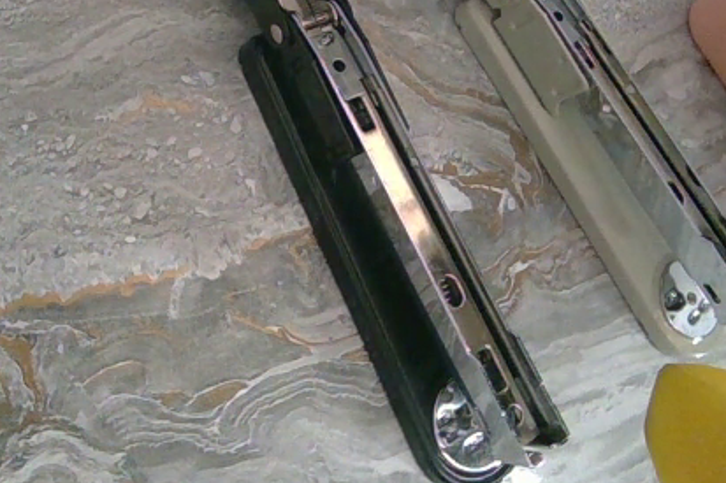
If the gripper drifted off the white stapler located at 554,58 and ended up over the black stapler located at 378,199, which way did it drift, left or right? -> left
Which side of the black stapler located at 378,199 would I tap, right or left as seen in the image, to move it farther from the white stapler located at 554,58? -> right
